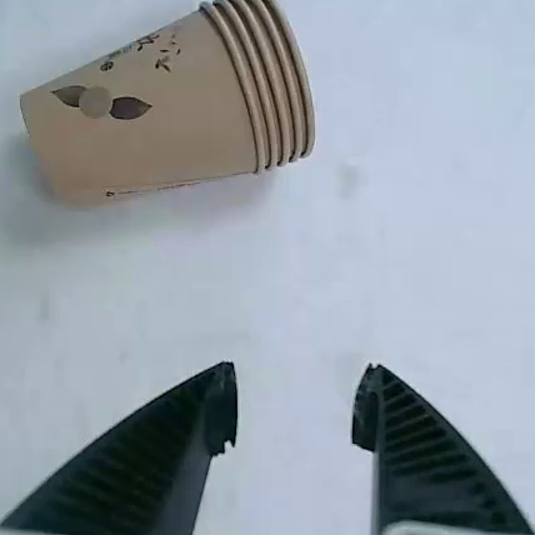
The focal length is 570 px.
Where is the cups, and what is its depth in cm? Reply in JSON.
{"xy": [171, 109], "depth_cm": 21.3}
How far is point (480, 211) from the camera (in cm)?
30.1
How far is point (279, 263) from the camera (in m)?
0.28
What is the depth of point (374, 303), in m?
0.29
